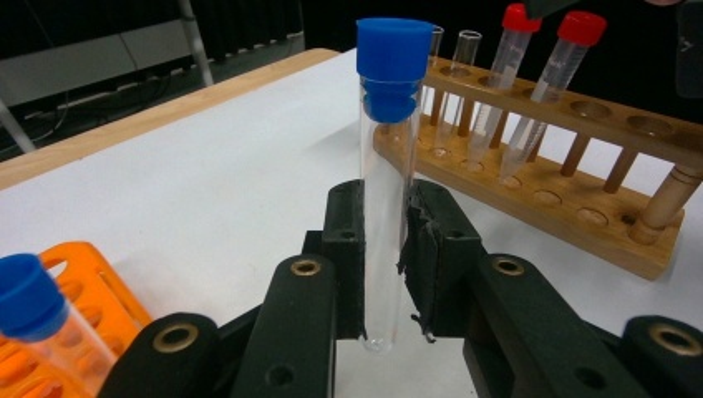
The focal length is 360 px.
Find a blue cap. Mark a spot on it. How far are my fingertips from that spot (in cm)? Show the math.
Where the fingertips would meet: pixel (382, 223), depth ≈ 11.4 cm
Blue cap: pixel (32, 302), depth ≈ 8.8 cm
Forward = object depth − fingertip depth = 8.8 − 11.4 = -2.6 cm
Right of the fingertips ≈ -8.8 cm
Down from the fingertips ≈ 1.8 cm
Straight-line distance = √(forward² + right² + down²) = √((-2.6)² + (-8.8)² + 1.8²) = 9.4 cm
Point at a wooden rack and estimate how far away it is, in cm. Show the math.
Position in the image: (619, 223)
Edge pixels: (539, 225), (572, 93)
Size in the image = √((572 − 539)² + (225 − 93)²) = 136 px
Actual size ≈ 9.0 cm
Depth = focal length × actual size ÷ size in the image = 360 × 9.0 ÷ 136 = 23.8 cm
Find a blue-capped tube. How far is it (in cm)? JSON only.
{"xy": [393, 38], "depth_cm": 6.2}
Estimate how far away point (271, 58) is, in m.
2.217
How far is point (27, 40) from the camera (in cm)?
140.8
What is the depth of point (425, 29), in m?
0.063
